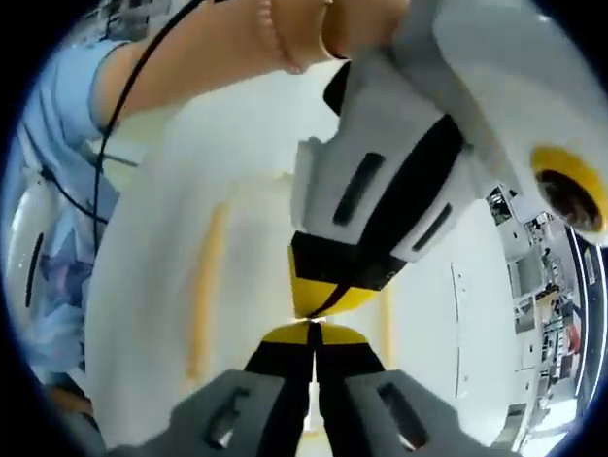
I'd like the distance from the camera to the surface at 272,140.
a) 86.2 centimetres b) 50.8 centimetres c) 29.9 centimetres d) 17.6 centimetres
c
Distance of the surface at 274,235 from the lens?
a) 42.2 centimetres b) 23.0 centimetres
b
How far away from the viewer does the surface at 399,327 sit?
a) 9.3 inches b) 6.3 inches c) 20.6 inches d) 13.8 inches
a
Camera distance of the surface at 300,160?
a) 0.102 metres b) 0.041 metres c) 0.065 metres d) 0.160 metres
c
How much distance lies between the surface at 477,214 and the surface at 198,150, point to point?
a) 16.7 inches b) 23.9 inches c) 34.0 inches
c
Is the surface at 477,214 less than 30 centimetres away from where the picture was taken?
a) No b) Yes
a
